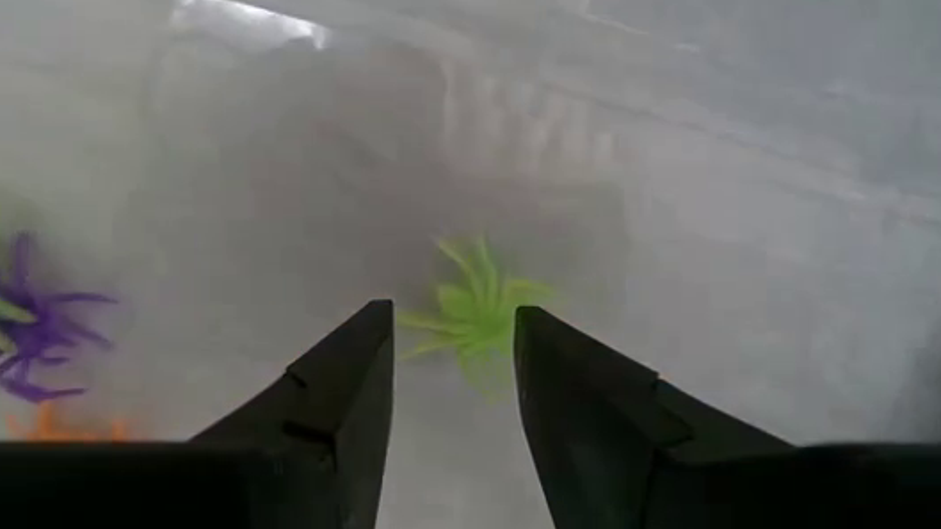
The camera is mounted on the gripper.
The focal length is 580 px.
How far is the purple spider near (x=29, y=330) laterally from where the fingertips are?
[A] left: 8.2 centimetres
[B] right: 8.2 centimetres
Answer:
[A]
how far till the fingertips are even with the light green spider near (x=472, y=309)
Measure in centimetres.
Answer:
0.5 centimetres
